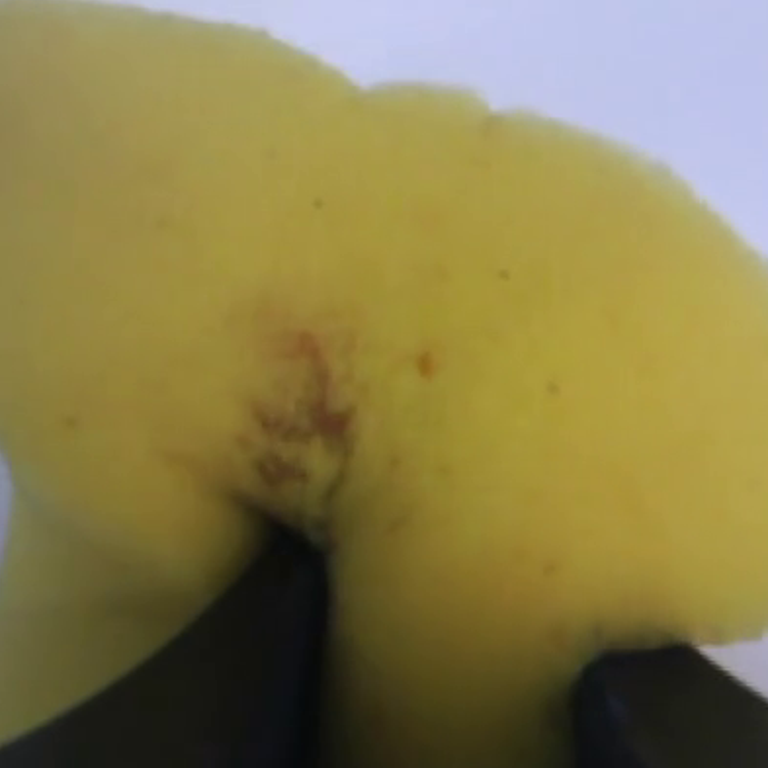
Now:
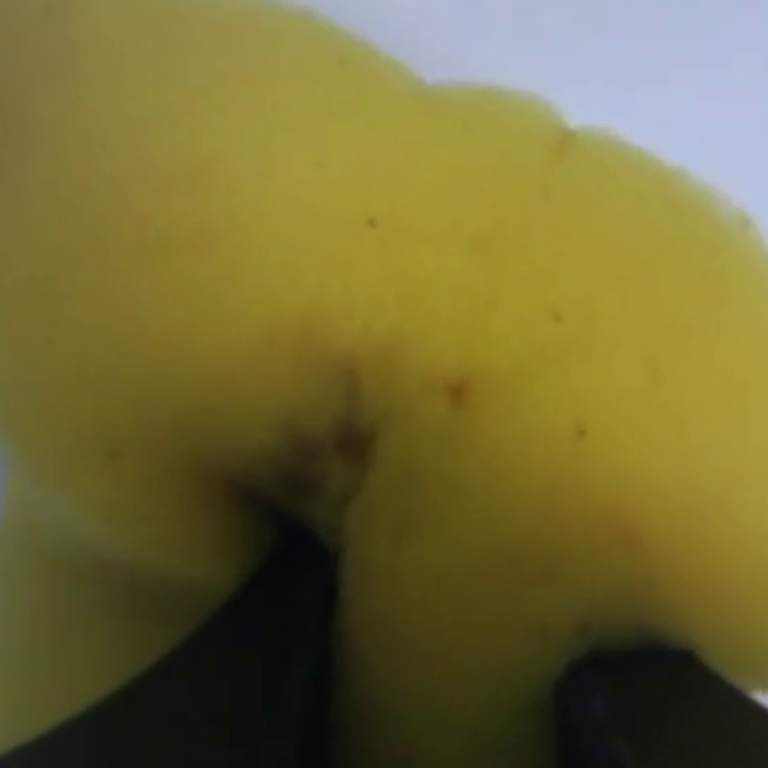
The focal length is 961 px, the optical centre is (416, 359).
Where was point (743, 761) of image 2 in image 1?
on the gripper
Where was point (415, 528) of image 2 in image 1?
moved
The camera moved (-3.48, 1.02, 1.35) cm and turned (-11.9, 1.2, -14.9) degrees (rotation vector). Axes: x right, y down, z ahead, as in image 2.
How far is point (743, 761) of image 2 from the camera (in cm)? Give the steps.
Same point in image 1: it moves with the camera, so can't triangulate
Depth: about 6.4 cm
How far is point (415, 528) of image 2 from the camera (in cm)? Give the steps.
Same point in image 1: it moved, so can't triangulate
Depth: about 8.9 cm
